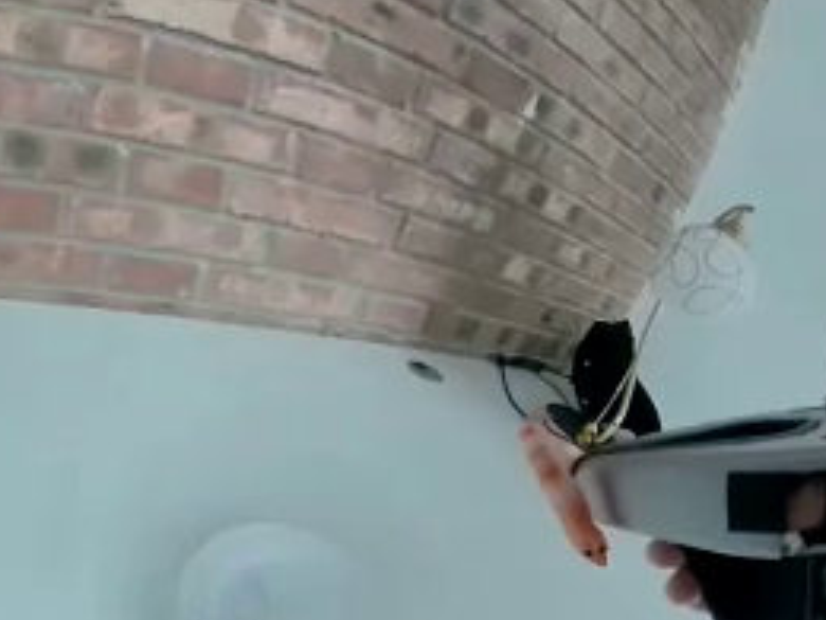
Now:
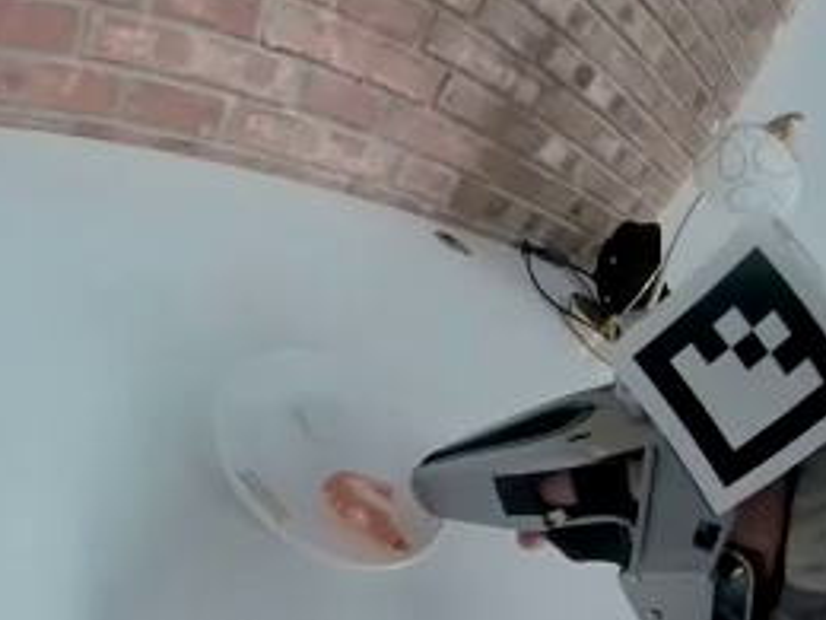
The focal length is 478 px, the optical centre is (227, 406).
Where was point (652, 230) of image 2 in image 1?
[623, 328]
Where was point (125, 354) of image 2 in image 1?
[102, 541]
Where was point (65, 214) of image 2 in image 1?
[52, 395]
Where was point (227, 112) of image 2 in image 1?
[201, 276]
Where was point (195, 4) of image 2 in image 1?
[164, 183]
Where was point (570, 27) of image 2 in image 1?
[519, 153]
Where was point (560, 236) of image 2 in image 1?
[534, 344]
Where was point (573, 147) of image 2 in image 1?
[535, 262]
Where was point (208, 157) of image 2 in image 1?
[186, 315]
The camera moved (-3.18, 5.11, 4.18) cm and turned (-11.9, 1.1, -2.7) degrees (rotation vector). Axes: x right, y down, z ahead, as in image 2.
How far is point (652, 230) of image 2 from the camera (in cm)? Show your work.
Same point in image 1: (623, 328)
Lens distortion: too large to triangulate
Depth by eye ≈ 61.1 cm
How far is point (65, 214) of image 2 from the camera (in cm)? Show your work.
Same point in image 1: (52, 395)
Lens distortion: too large to triangulate
Depth by eye ≈ 35.5 cm
